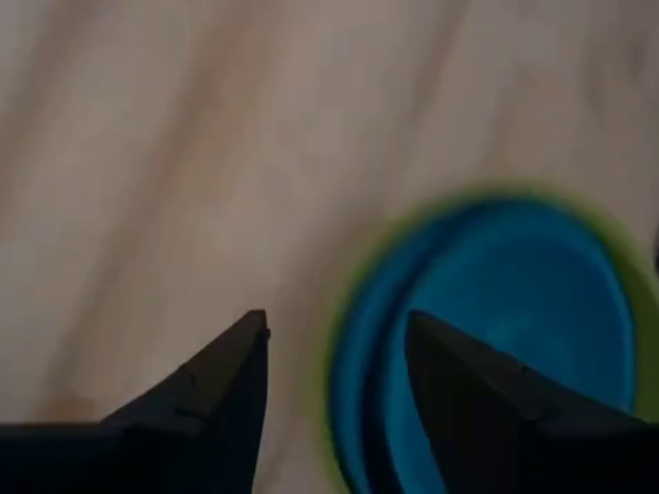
The direct distance between the surface at (452,239) and the surface at (577,406) works out to 152mm.
Measured from the camera, the closer of the surface at (169,120) and the surface at (540,406) is the surface at (540,406).
Of the pair the surface at (371,106) and the surface at (15,206), the one farther out is the surface at (371,106).
The camera is separated from the surface at (577,406) by 62mm.
Straight-line distance, the surface at (169,120) to the surface at (371,106): 124mm.
The depth of the surface at (452,239) is 211mm.
Relative to the camera, the surface at (32,43) sits at a depth of 231mm.
